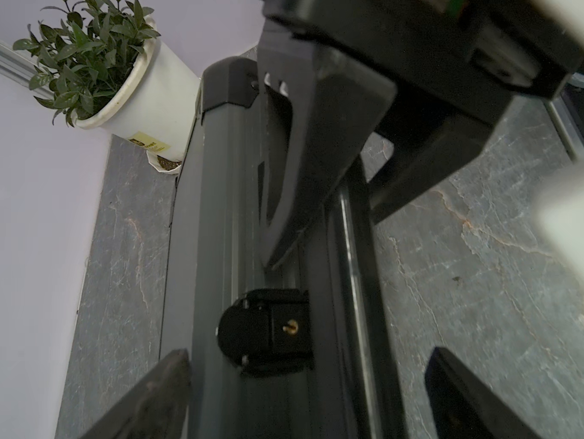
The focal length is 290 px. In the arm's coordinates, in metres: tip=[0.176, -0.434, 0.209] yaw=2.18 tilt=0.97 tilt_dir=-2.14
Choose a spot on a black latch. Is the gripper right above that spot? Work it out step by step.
Black latch: pixel (265, 331)
Going straight down, the gripper lands at: (302, 364)
Error right in the picture ~ -0.008 m
Error up in the picture ~ 0.010 m
Picture right, in the arm's axes = (cos(yaw), sin(yaw)) = (cos(2.18), sin(2.18)) = (-0.572, 0.820)
Picture up, in the arm's axes = (-sin(yaw), cos(yaw)) = (-0.820, -0.572)
Move = error right * picture right + error up * picture up = -0.008 * (-0.572, 0.820) + 0.010 * (-0.820, -0.572) = (-0.004, -0.012) m
Goal = tip + move = (0.176, -0.434) + (-0.004, -0.012) = (0.172, -0.446) m
Length of the move = sqrt((-0.004)**2 + (-0.012)**2) = 0.013 m
Lined up (within 0.02 m)? 0.013 < 0.02, so yes
